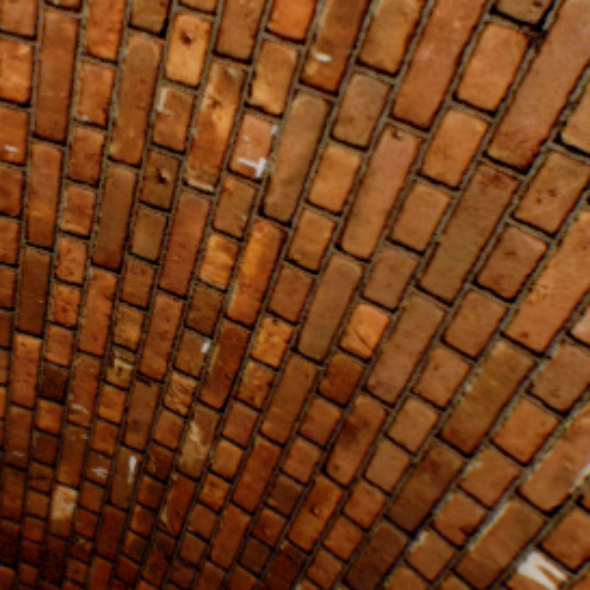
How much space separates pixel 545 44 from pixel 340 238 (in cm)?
53

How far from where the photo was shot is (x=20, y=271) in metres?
1.76

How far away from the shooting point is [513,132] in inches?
50.5

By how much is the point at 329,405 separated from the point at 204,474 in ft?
1.76

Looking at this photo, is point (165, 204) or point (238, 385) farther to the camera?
point (238, 385)

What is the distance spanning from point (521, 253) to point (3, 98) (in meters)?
1.14

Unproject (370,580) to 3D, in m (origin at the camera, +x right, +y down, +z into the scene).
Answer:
(0.18, 0.75, 1.95)

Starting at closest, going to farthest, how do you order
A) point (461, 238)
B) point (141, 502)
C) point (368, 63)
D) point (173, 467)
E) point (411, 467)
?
point (368, 63), point (461, 238), point (411, 467), point (173, 467), point (141, 502)

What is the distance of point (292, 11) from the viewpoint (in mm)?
1296

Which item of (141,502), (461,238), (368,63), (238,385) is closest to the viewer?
(368,63)

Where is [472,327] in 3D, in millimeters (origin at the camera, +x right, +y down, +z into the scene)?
(340, 60, 1484)

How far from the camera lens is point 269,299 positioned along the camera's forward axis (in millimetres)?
1663

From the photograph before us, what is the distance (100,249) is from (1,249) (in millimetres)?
280

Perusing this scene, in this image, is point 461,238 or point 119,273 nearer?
point 461,238

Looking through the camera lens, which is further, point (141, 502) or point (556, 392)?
point (141, 502)

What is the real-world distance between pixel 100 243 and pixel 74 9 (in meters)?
0.57

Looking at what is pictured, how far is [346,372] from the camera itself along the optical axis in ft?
5.53

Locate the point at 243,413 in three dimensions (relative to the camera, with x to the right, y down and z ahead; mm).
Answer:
(-154, 315, 1886)

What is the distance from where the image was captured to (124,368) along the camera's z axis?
6.29ft

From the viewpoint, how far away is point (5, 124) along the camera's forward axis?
4.93ft

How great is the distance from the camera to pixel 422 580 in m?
1.84

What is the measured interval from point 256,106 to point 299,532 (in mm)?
1214

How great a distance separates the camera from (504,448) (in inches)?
61.5
